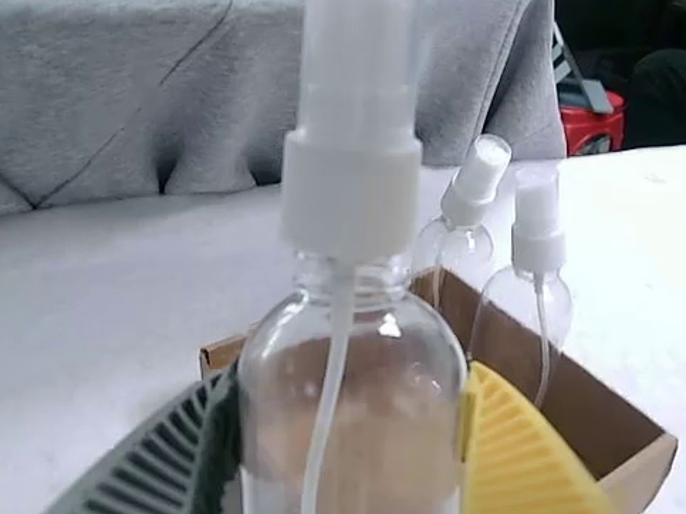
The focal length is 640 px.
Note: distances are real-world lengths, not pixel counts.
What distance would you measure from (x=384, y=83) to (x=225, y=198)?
443 mm

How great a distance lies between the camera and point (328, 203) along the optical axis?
0.312 feet

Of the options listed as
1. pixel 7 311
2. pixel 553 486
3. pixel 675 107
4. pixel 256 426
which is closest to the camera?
pixel 553 486

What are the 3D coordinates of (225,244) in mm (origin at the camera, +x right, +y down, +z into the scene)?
(-87, -9, 470)

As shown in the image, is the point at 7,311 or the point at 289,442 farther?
the point at 7,311

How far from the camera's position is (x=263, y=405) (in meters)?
0.112

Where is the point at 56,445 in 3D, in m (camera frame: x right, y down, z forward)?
(-0.144, 0.094, 0.320)

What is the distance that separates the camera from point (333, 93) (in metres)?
0.089

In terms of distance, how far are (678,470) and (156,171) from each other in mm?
367

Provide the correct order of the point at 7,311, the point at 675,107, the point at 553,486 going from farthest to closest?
the point at 675,107, the point at 7,311, the point at 553,486

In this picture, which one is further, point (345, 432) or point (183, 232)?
point (183, 232)

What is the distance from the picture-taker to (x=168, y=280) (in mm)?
434

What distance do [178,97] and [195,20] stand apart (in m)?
0.064

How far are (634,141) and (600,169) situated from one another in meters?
0.985

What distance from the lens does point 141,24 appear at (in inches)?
12.80

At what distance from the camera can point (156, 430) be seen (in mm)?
103

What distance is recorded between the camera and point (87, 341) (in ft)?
1.254

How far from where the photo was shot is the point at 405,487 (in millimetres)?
112

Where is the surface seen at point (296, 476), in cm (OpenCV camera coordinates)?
(-0.8, 3.8, 11.2)

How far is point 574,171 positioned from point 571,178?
1.7cm

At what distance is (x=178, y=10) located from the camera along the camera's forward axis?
0.325 meters

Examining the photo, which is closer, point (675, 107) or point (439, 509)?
point (439, 509)

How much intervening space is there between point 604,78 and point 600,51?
19.6cm
